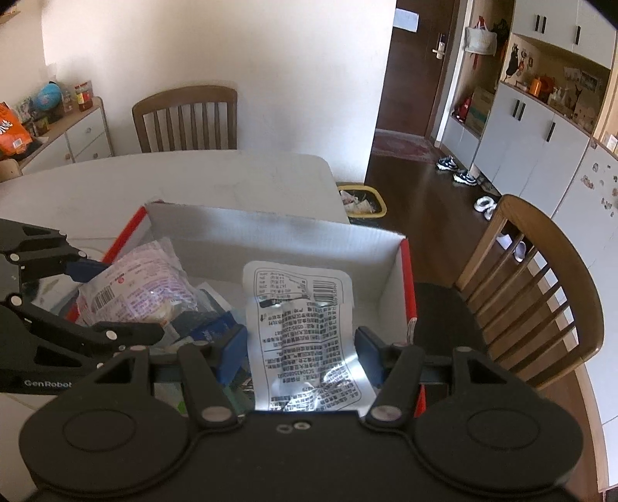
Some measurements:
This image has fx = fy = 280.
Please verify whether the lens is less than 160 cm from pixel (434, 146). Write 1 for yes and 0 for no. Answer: 0
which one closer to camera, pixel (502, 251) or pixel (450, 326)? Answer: pixel (450, 326)
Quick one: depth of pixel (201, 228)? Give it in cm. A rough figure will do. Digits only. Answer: 29
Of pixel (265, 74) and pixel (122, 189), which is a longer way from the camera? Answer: pixel (265, 74)
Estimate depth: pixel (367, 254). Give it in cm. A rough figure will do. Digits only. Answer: 28
